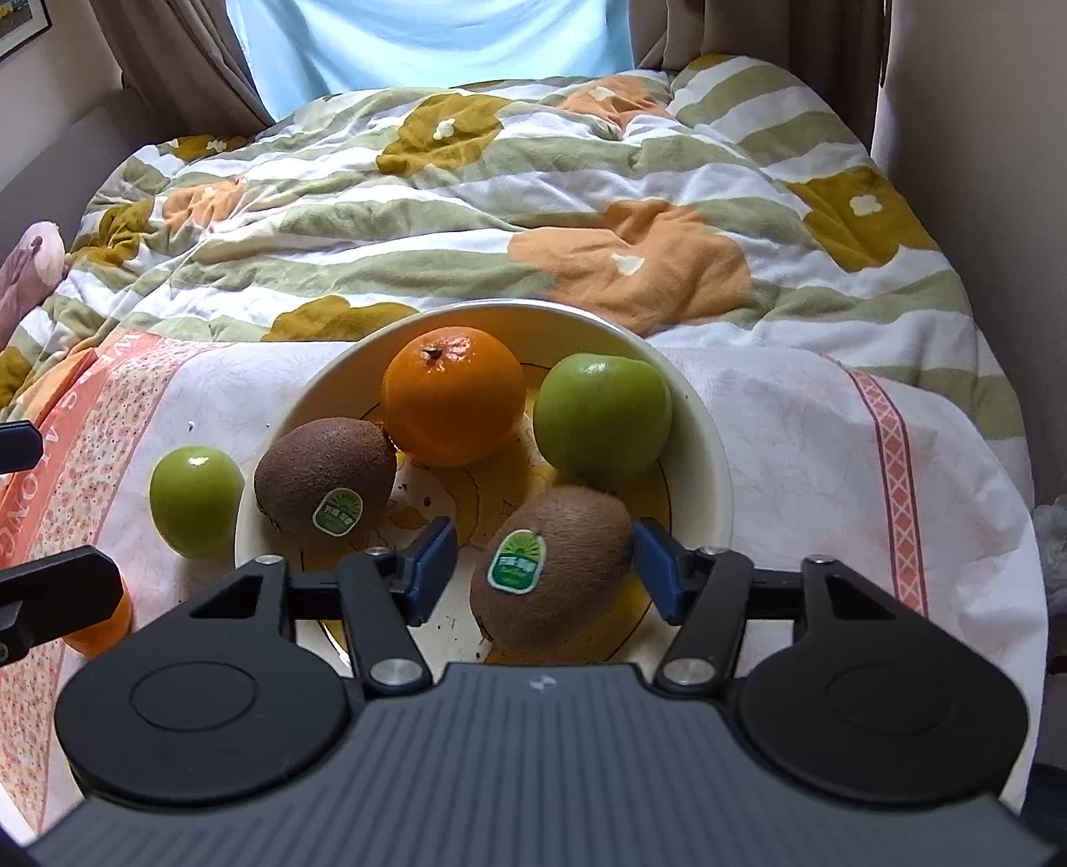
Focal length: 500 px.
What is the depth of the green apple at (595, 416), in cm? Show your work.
True span ≈ 5.2 cm
Edges: (536, 397), (666, 439)
Apparent span = √((666 - 536)² + (439 - 397)²) = 137 px
Depth = focal length × true span / apparent span = 500 × 5.2 / 137 = 19.0 cm
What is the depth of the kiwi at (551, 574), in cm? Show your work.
True span ≈ 3.7 cm
Edges: (488, 546), (614, 602)
Apparent span = √((614 - 488)² + (602 - 546)²) = 138 px
Depth = focal length × true span / apparent span = 500 × 3.7 / 138 = 13.4 cm
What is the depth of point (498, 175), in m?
0.676
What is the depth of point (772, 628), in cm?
16.0
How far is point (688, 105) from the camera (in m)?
0.814
